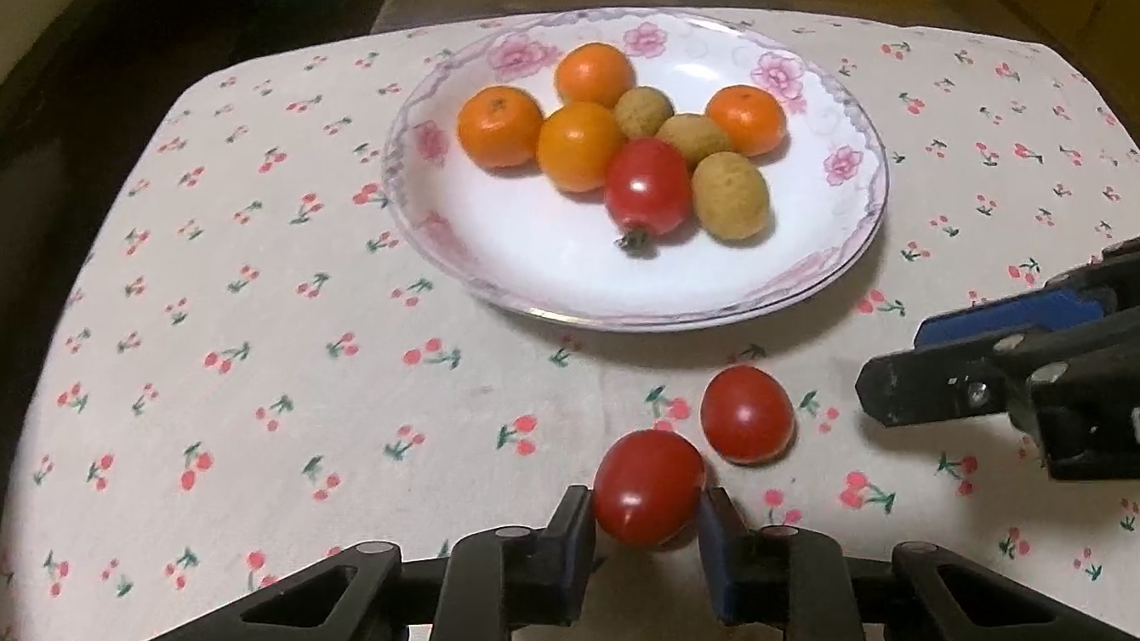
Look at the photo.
Question: 1.8 cm of clearance, enough for the small glossy red cherry tomato at [650, 200]?
(A) Yes (B) No
Answer: B

Question: Checking: how far is the orange at [593, 73] from my camera right now?
(A) 39.0 cm (B) 24.1 cm
Answer: B

